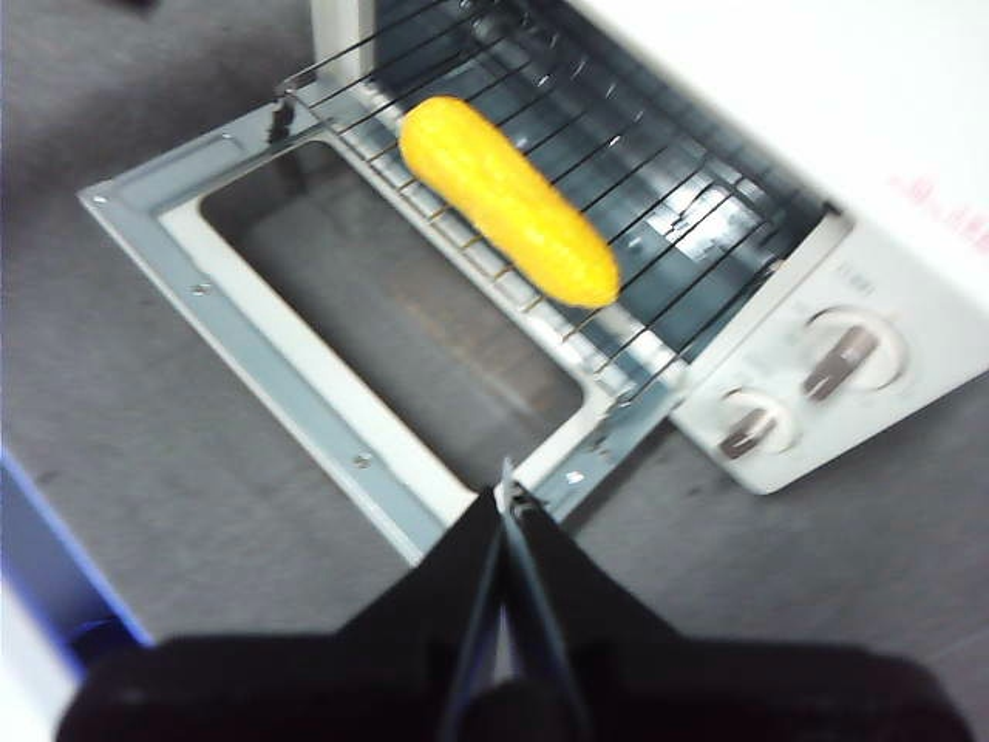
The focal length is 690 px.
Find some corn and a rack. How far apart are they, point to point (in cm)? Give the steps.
Corn: at (455, 150), depth ~ 32.6 cm
Rack: at (699, 217), depth ~ 45.8 cm
Difference in the image plane ~ 15.0 cm
Depth difference = 45.8 - 32.6 = 13.2 cm
Distance = sqrt(difference in the image plane**2 + depth difference**2) = sqrt(15.0**2 + 13.2**2) = 20.0 cm
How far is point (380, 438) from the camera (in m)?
0.34
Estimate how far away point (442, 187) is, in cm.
34.0
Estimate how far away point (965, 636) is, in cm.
38.4
